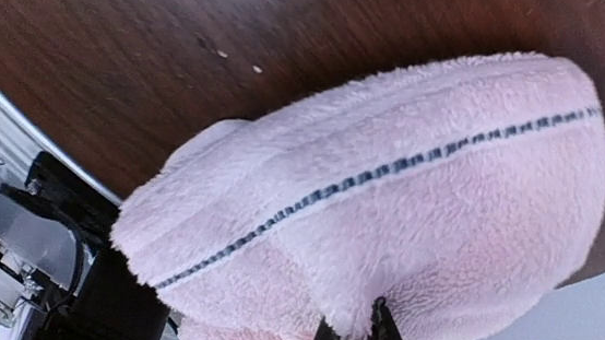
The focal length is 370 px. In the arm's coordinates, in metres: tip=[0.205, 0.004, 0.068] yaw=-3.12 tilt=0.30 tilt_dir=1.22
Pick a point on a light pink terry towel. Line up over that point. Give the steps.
Light pink terry towel: at (436, 188)
Going straight down, the gripper lands at: (374, 168)
Offset right in the image: about 0.017 m
Offset up in the image: about 0.036 m (measured parallel to the ground, though from here the point appears below the landing spot)
Image right, in the arm's axes = (cos(yaw), sin(yaw)) = (cos(-3.12), sin(-3.12)) = (-1.000, -0.022)
Image up, in the arm's axes = (-sin(yaw), cos(yaw)) = (0.022, -1.000)
Move = offset right * image right + offset up * image up = 0.017 * (-1.000, -0.022) + 0.036 * (0.022, -1.000) = (-0.016, -0.036) m
Target = tip + move = (0.205, 0.004) + (-0.016, -0.036) = (0.189, -0.032) m
Distance to move = sqrt((-0.016)^2 + (-0.036)^2) = 0.039 m
Lined up before moving (within 0.02 m)? 0.039 >= 0.02, so no
